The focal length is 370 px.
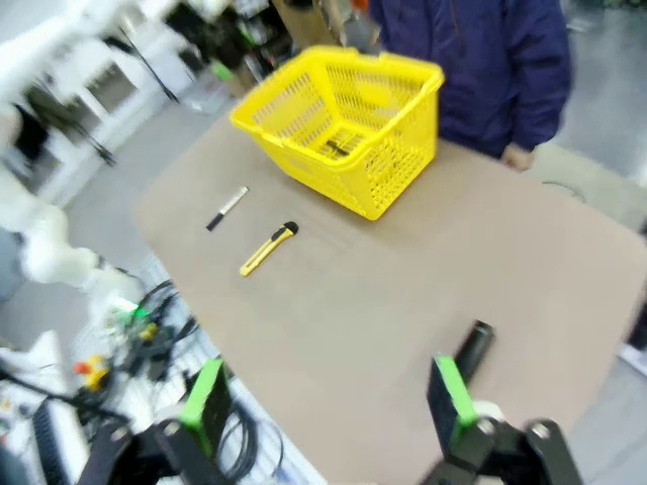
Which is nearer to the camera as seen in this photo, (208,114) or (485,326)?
(485,326)

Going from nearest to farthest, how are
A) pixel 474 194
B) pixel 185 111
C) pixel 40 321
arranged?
pixel 474 194 → pixel 40 321 → pixel 185 111

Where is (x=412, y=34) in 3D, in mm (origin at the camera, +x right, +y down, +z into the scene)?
(201, -486, 710)

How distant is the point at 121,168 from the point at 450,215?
3604mm

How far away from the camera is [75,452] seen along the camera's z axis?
0.718 meters

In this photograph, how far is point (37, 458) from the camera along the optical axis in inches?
28.32

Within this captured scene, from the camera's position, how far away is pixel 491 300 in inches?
19.68

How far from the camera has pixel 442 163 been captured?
67.3 centimetres

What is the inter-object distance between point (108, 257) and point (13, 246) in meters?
1.745

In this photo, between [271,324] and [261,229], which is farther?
[261,229]

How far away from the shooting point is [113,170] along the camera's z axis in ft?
11.013

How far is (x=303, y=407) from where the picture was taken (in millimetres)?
519

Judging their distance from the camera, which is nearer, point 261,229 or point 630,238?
point 630,238

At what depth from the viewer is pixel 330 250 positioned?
0.661 metres

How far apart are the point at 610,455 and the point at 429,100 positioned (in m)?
1.326

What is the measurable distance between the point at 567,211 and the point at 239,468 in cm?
76.8

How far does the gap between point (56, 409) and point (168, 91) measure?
3832mm

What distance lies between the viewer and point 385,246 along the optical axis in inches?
24.47

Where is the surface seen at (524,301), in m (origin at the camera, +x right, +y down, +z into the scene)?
(0.292, 0.074, 0.479)

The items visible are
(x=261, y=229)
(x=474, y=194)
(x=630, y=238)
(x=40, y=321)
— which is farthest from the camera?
(x=40, y=321)

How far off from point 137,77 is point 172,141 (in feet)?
3.987

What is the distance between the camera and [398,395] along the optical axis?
18.86 inches

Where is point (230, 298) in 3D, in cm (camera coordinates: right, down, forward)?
(-17.7, 9.1, 68.6)
